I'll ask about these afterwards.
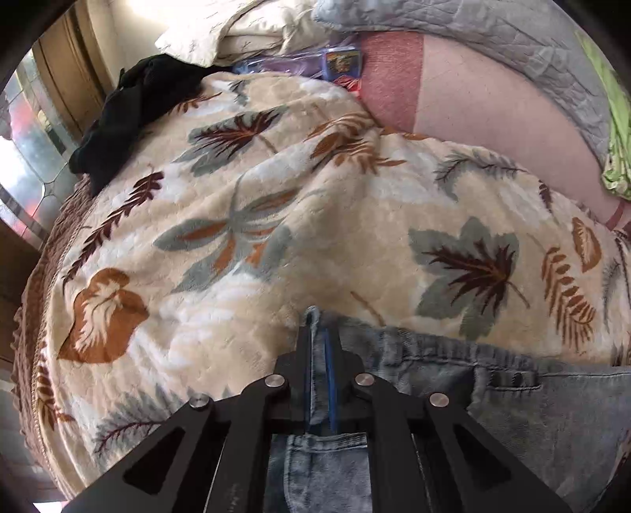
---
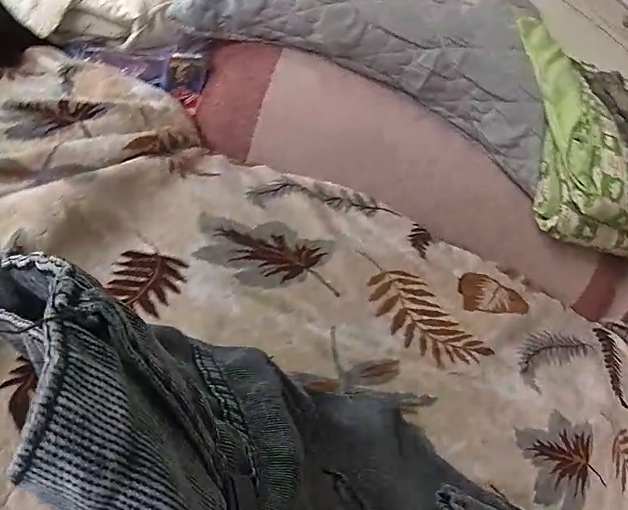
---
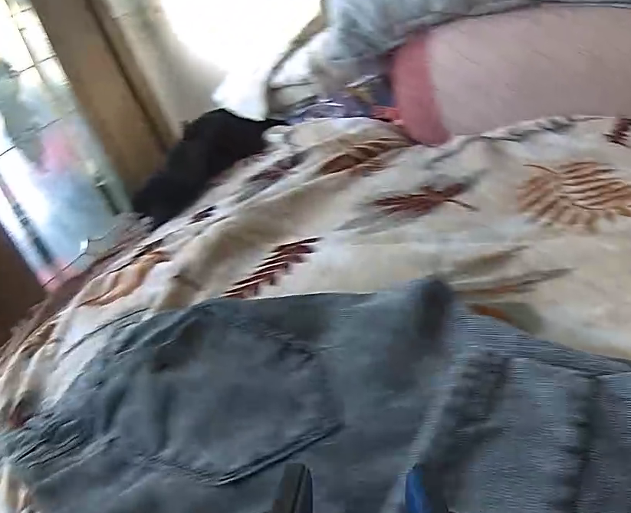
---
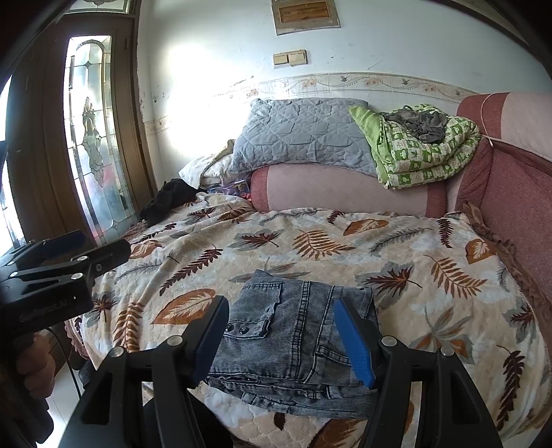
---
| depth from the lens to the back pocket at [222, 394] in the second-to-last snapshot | 24.6 centimetres |
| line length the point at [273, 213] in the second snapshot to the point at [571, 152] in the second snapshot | 45.2 centimetres |
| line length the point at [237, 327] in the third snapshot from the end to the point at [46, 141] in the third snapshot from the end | 33.4 centimetres |
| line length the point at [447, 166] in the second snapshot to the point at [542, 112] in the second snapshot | 18.4 centimetres |
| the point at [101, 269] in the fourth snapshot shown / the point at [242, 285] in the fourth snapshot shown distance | 35.8 centimetres |
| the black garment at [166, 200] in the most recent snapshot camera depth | 87.5 centimetres |
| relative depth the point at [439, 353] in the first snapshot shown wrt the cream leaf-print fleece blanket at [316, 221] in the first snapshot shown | -4.4 centimetres |
